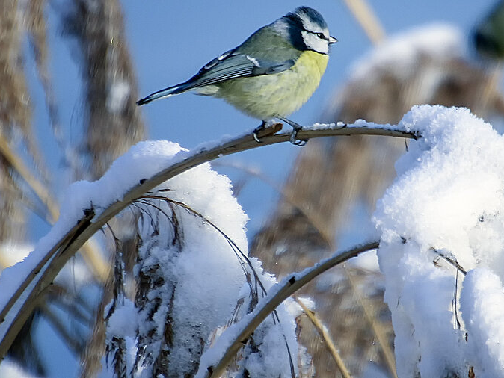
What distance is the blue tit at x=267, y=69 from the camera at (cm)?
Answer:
approx. 73.9 cm
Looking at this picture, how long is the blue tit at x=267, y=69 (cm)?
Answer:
approx. 12.6 cm
